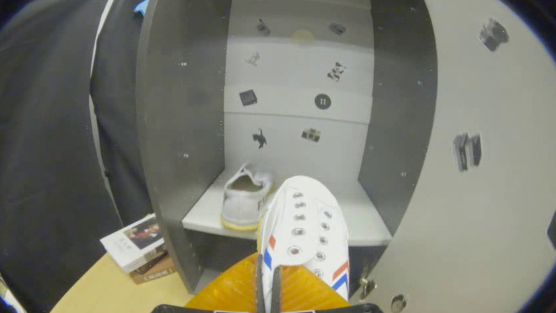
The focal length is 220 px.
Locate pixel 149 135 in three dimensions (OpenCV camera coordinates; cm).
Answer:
(-15.5, -3.3, 23.1)

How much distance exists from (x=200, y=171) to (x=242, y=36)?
378 mm

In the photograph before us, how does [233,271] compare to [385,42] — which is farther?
[385,42]

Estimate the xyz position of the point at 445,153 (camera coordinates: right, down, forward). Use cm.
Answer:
(17.8, -0.9, 18.1)

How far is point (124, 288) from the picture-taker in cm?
37.9

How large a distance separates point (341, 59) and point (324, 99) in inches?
4.90

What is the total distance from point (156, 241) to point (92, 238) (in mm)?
540

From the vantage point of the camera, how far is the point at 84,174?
0.634 meters

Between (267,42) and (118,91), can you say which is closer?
(267,42)

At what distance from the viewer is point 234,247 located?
48.6 centimetres

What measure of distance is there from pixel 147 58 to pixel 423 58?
36.6cm

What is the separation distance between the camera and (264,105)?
490 millimetres

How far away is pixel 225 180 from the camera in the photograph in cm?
47.1

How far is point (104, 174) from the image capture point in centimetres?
74.8

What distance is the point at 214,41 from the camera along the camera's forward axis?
1.240 feet

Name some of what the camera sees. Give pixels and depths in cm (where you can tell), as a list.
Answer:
- white shoe [304, 229]
- open shoe cabinet [177, 126]: 29.7 cm

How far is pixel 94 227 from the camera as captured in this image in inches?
25.85

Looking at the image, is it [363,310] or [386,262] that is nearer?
[363,310]
